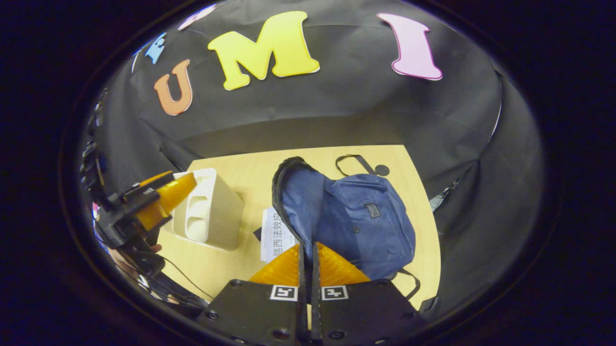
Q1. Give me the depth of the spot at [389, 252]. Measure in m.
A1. 0.298

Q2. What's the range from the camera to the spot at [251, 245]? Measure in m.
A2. 0.435

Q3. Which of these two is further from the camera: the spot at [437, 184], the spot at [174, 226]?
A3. spot at [437, 184]

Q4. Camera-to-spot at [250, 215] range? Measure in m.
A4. 0.516

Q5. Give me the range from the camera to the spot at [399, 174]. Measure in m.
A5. 0.522

